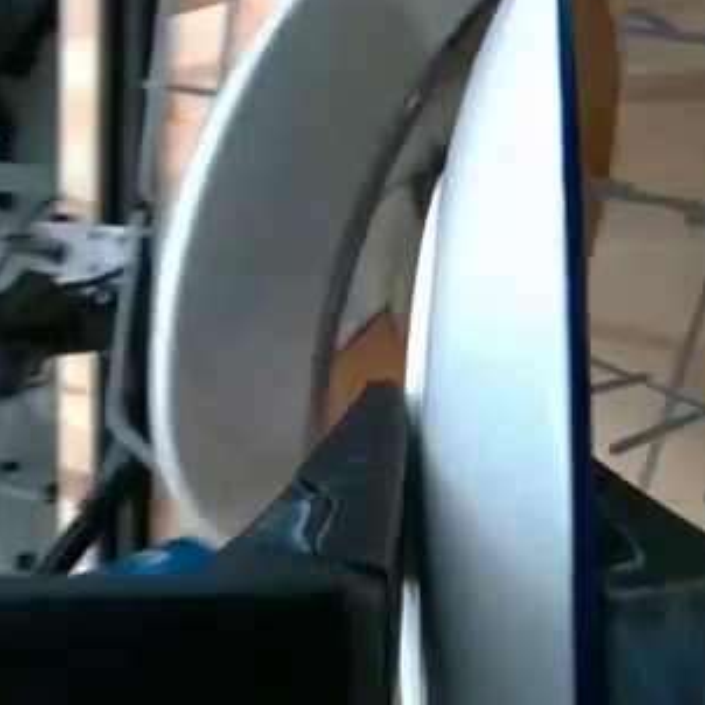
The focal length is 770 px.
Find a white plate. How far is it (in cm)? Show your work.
Pixel: (290, 164)
Opposite edges: (186, 180), (359, 245)
Span in the image = √((359 - 186)² + (245 - 180)²) = 185 px
Real span ≈ 4.9 cm
Distance = focal length × real span / span in the image = 770 × 4.9 / 185 = 20.4 cm
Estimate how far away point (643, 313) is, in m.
0.37
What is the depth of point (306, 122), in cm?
19.8
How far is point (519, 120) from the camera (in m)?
0.08
